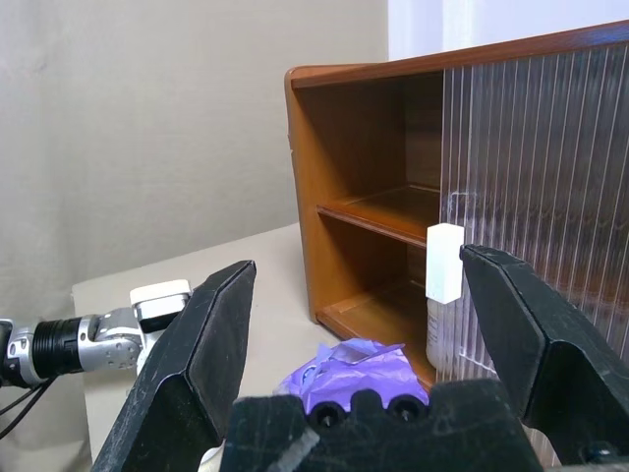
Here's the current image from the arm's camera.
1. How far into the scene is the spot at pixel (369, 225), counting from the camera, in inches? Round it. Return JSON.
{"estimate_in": 13}
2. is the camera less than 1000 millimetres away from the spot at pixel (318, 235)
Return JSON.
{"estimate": true}
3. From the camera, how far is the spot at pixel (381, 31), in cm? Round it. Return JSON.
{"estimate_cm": 84}
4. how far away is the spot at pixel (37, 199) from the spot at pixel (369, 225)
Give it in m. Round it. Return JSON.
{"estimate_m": 0.57}
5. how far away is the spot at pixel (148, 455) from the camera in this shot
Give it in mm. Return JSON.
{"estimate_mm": 60}
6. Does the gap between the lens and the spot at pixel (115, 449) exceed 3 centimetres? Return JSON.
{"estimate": true}
